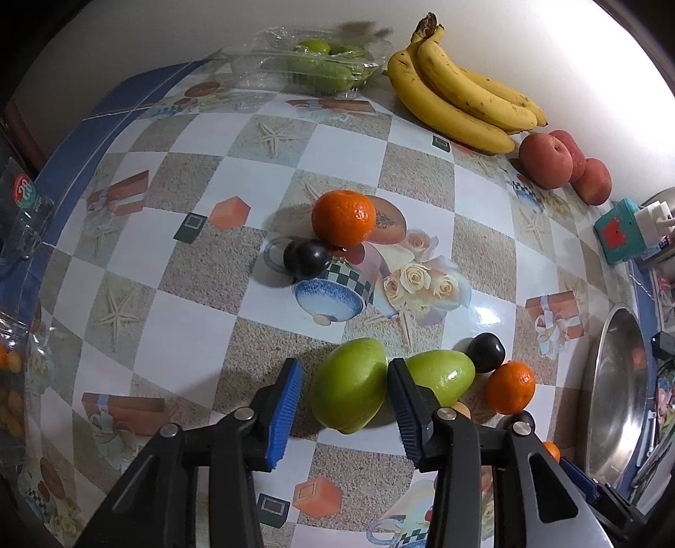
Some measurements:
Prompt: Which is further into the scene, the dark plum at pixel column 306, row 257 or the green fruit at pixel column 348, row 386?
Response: the dark plum

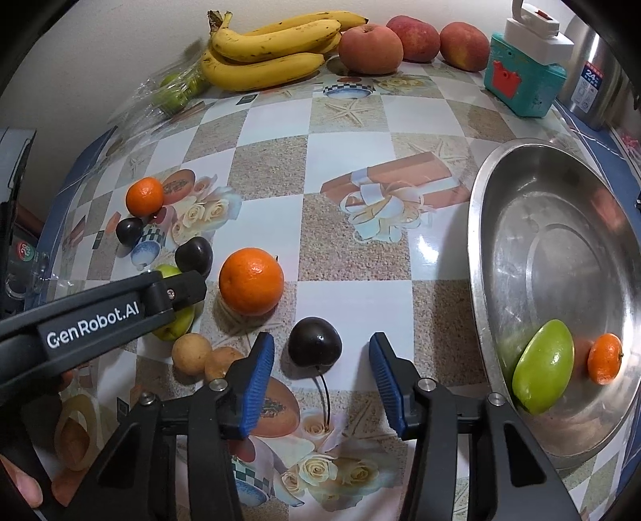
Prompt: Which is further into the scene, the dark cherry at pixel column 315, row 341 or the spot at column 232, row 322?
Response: the spot at column 232, row 322

